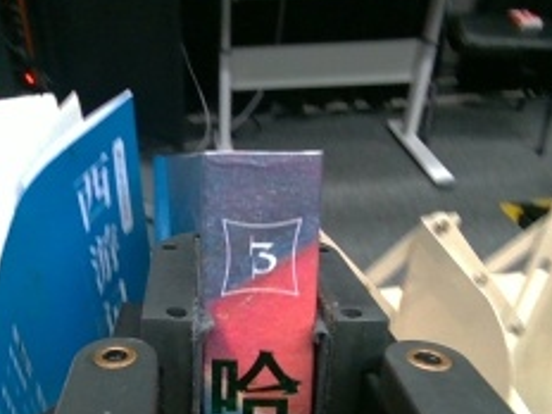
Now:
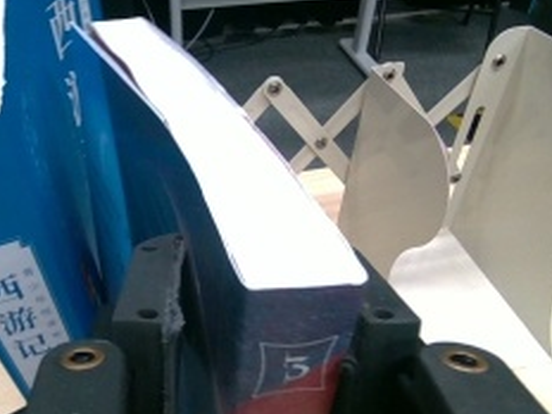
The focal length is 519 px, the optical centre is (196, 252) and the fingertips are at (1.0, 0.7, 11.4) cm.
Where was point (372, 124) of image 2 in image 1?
[422, 269]
